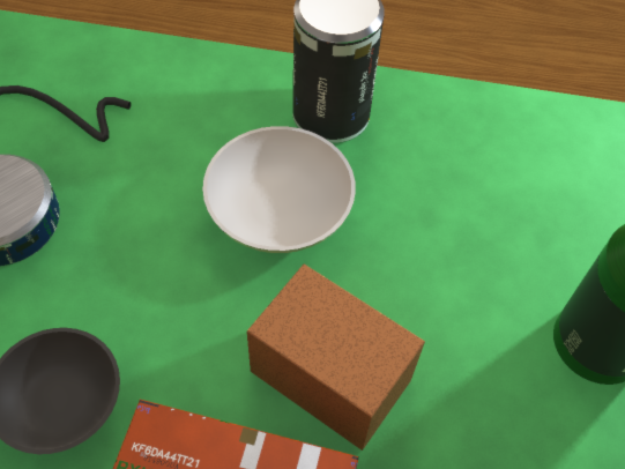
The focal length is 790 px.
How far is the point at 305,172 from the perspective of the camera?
63.8 centimetres

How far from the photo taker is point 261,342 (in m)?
0.493

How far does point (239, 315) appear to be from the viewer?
1.887 feet

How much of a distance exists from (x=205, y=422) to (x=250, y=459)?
1.38 inches

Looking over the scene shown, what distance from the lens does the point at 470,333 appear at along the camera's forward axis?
0.574 metres

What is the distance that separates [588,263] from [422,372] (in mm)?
162

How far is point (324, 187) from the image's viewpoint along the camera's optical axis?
0.629m

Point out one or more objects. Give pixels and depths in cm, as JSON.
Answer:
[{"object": "bowl", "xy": [278, 188], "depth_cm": 63.1}, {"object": "box", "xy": [333, 355], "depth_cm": 48.8}, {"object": "can", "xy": [335, 58], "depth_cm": 57.4}]

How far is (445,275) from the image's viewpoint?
599 mm

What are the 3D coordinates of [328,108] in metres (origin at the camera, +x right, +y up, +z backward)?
(0.013, 0.099, -0.621)

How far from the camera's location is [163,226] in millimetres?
614

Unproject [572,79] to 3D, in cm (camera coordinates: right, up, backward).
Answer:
(53.5, 32.0, -163.6)

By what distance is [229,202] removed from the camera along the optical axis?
618 mm
